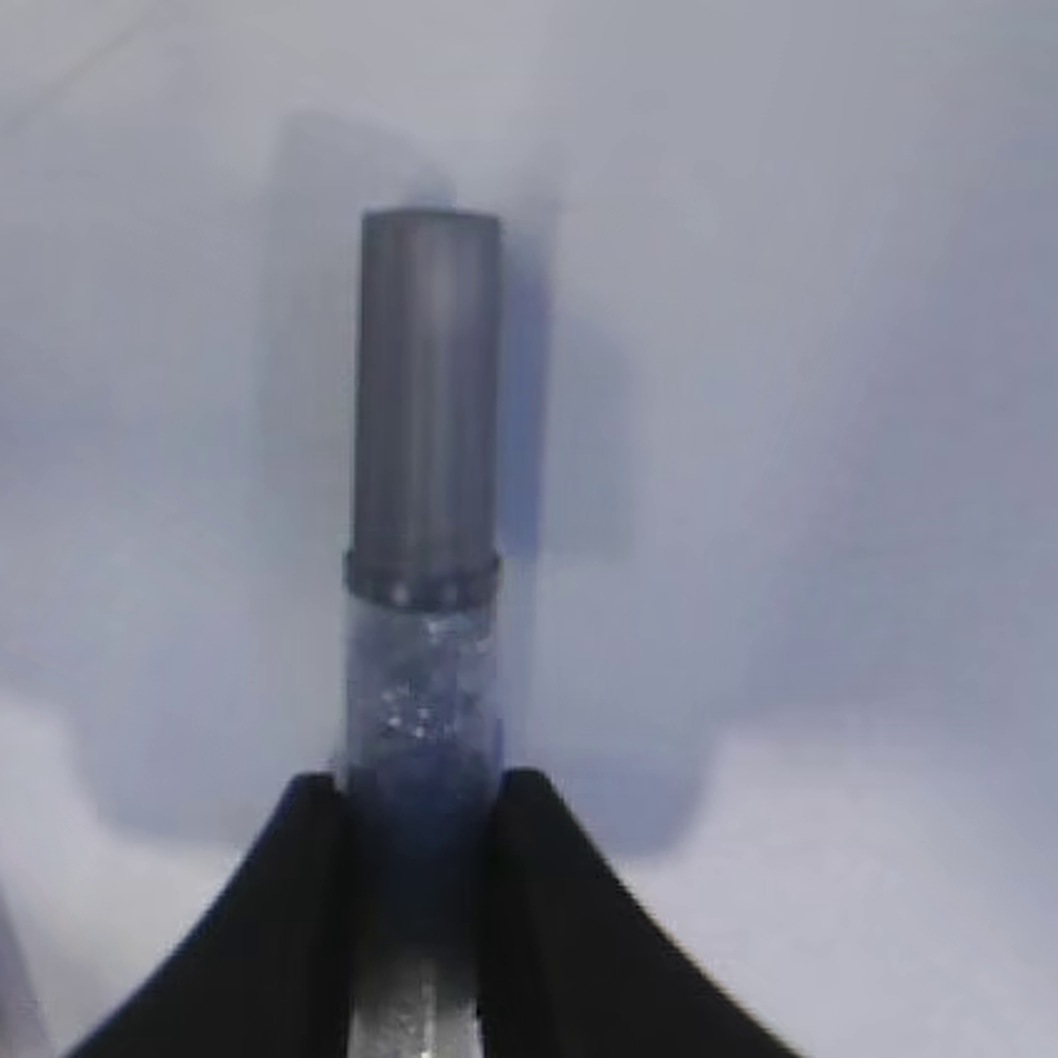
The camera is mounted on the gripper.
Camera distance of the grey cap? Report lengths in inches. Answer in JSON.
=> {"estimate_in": 4}
